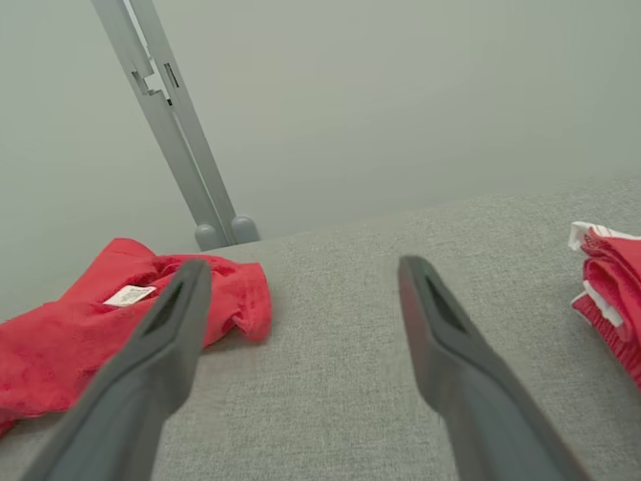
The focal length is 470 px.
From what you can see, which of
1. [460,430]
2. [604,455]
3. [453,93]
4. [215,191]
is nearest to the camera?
[460,430]

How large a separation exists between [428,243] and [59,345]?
0.876 ft

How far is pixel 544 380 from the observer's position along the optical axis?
23.7 centimetres

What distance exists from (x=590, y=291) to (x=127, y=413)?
0.748 feet

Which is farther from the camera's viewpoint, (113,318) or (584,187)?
(584,187)

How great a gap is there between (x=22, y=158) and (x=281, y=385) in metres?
0.682

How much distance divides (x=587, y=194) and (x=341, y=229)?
0.195 metres

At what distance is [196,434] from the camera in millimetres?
256

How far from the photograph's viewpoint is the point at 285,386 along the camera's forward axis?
0.888 feet

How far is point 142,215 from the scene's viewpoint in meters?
0.781

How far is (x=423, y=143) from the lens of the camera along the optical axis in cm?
70.2

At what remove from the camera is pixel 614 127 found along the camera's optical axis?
0.682m

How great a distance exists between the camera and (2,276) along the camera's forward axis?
84.8 centimetres

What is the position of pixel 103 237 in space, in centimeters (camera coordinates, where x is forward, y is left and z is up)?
(80.3, 38.0, 0.5)

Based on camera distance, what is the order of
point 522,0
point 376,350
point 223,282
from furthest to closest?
point 522,0, point 223,282, point 376,350

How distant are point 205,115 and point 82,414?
67.1cm

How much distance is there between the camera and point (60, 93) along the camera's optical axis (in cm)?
67.4

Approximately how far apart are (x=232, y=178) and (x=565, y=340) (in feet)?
1.896

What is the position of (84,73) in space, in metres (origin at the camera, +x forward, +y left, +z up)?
(0.659, 0.343, 0.243)

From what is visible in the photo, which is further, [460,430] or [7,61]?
[7,61]

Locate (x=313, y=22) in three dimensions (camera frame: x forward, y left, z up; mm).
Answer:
(617, 9, 287)

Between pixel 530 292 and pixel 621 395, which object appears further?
pixel 530 292

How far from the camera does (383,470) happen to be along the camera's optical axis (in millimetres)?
218
